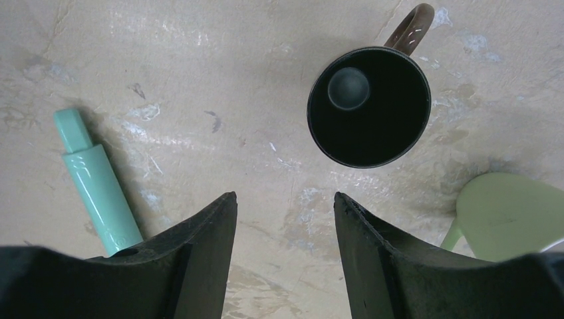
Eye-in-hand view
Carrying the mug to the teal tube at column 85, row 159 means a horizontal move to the left in the frame.
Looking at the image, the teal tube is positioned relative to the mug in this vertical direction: down.
